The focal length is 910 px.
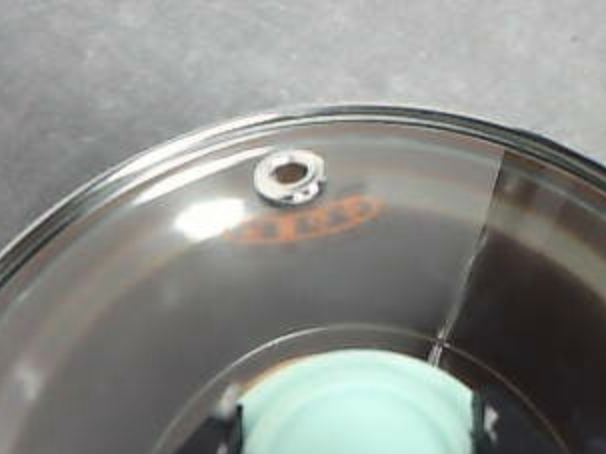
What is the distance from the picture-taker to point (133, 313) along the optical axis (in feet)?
0.558

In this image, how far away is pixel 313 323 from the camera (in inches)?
6.89

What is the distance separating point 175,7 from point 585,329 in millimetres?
273

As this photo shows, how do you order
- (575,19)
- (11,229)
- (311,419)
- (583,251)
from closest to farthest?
(311,419)
(583,251)
(11,229)
(575,19)

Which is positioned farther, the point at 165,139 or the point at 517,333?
the point at 165,139

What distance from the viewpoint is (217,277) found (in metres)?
0.173

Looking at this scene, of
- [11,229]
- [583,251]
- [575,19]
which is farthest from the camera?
[575,19]

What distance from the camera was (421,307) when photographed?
17.3 centimetres

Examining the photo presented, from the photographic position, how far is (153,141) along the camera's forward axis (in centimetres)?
35.9

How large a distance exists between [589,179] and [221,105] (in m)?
0.223

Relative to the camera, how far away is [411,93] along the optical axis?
0.363 meters

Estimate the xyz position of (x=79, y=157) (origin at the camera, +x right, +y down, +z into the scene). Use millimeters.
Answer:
(-86, -27, 358)

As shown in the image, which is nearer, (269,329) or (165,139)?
(269,329)

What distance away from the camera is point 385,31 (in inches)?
14.82

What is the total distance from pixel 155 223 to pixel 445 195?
2.16 inches

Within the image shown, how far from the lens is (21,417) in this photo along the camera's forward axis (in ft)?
0.526

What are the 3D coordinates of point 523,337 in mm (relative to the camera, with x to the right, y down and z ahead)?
(41, 20, 166)

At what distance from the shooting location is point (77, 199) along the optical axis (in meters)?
0.168

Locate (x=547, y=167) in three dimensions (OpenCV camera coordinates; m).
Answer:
(0.045, -0.011, 0.166)

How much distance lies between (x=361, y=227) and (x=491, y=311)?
29 millimetres

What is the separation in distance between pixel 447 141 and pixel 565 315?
0.039m

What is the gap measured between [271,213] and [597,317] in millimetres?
63

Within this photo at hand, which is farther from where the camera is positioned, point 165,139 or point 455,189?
point 165,139
